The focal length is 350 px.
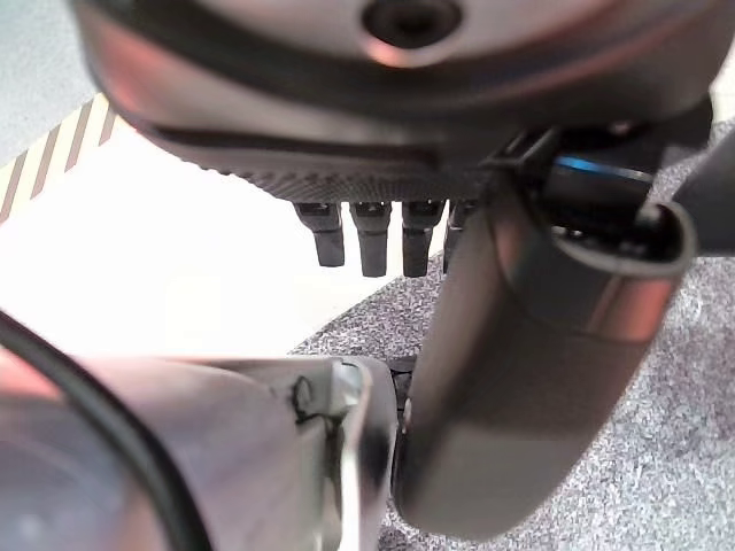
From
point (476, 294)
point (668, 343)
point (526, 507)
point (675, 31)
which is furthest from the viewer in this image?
point (668, 343)

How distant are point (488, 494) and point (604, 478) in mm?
392

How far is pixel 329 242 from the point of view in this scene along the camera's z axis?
0.153 metres

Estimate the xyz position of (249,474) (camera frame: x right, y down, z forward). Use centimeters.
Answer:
(-2.5, 3.4, 6.3)

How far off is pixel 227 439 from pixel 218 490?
0.029 meters

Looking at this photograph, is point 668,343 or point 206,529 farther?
point 668,343

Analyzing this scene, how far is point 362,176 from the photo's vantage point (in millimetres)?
67

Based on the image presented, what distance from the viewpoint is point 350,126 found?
5.3cm

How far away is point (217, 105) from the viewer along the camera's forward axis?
0.050m

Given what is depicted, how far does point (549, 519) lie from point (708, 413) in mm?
210

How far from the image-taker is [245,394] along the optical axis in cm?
6.7

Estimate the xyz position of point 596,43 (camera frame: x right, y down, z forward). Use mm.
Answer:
(27, -31, 44)

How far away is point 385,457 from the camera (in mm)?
85

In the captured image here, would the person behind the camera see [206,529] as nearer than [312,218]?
Yes

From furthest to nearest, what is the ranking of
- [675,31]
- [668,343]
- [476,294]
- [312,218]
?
[668,343]
[312,218]
[476,294]
[675,31]

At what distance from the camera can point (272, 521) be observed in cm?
7.3

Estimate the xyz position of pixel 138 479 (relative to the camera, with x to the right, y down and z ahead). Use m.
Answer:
(-0.052, 0.040, 0.073)

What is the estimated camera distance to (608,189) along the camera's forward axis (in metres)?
0.055

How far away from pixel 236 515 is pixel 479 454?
5.9 centimetres

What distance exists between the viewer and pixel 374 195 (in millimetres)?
82

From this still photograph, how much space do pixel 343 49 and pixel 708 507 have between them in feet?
1.780
